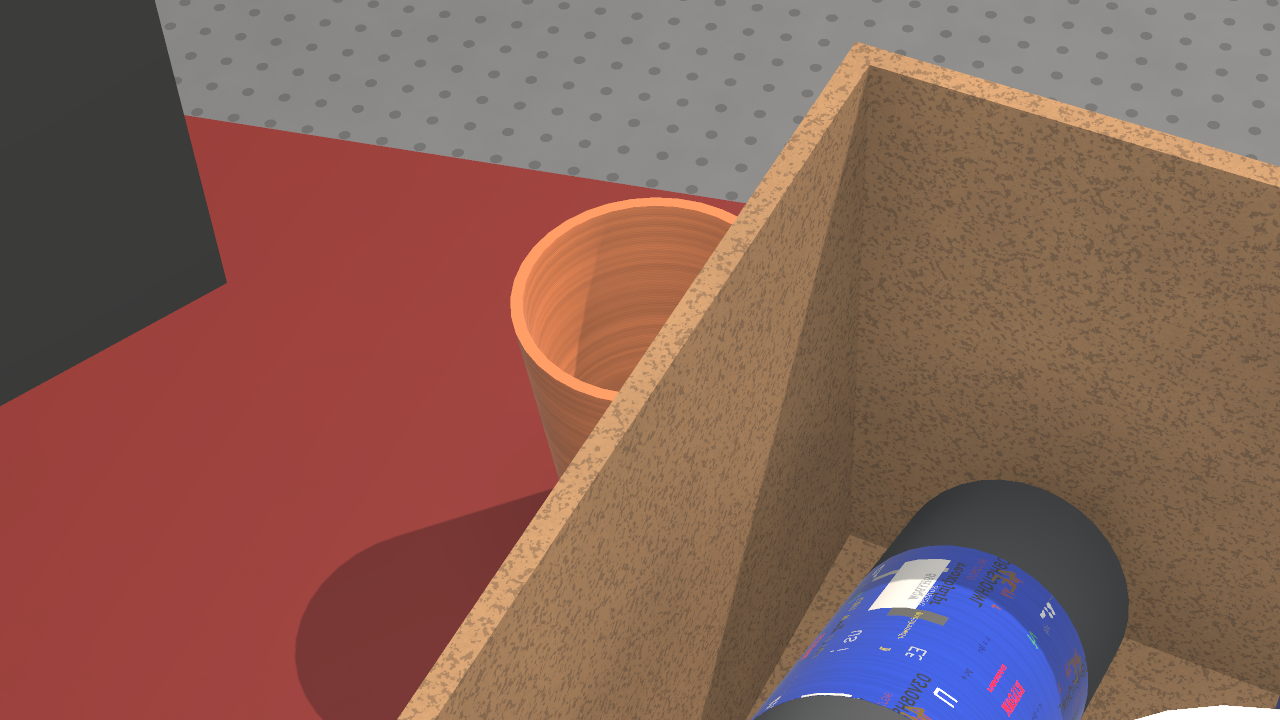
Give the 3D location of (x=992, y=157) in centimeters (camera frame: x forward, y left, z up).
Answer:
(49.9, -7.6, 4.4)

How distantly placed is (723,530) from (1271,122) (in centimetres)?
124.9

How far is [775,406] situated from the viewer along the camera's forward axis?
1.695ft

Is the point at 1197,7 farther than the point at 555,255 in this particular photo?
Yes

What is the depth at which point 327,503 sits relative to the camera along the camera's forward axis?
64.0 cm

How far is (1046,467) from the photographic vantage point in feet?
1.848

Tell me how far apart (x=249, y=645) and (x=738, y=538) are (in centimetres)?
15.6

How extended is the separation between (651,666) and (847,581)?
12.8 centimetres

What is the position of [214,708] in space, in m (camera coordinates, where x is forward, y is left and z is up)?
(0.597, 0.110, -0.090)

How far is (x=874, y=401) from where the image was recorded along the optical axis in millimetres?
577

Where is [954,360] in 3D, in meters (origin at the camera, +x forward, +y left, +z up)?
(0.552, -0.075, 0.000)

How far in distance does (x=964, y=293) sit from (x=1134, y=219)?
5.3cm

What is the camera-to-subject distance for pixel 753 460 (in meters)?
0.515

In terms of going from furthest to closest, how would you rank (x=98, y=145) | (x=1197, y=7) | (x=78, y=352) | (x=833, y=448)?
(x=1197, y=7) → (x=833, y=448) → (x=78, y=352) → (x=98, y=145)

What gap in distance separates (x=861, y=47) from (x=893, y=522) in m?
0.156

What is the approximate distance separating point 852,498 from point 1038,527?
0.076 meters

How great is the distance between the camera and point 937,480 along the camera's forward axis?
0.587m

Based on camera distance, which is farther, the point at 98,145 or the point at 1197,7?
the point at 1197,7

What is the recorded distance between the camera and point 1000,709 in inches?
18.99

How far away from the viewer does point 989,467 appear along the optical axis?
22.58 inches

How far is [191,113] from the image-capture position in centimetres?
171.8

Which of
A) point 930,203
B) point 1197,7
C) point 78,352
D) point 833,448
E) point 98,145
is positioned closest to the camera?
point 98,145

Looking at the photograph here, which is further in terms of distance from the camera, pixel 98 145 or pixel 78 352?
pixel 78 352
